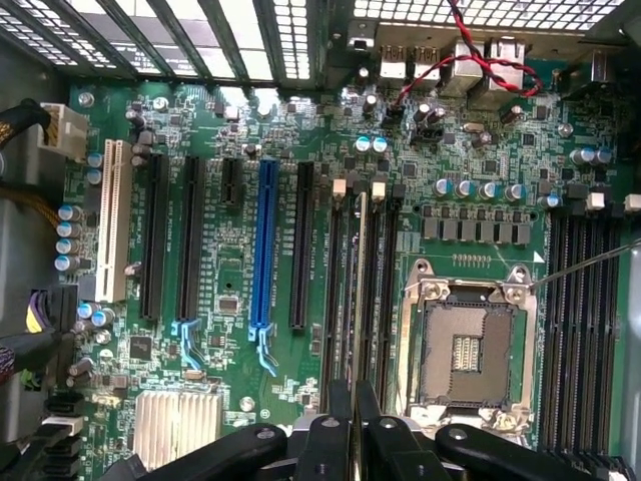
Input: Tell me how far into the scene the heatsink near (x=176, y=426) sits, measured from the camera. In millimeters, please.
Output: 214 millimetres
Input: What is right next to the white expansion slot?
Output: A black expansion slot is just to the right of the white one.
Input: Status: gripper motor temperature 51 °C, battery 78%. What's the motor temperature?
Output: The gripper motor temperature is 51 °C.
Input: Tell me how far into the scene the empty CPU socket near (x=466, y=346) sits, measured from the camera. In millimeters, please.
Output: 220 millimetres
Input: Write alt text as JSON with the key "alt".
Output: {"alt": "Green computer motherboard in a metal case, with a black gripper at the bottom edge"}
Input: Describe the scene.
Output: A green computer motherboard sits inside a metal case, with white, black and blue expansion slots on the left and a metal-framed processor socket on the right. A twisted red and black wire runs near the ports at the top. Black gripper parts reach in from the bottom edge.
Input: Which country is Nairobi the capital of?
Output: Nairobi is the capital of Kenya.
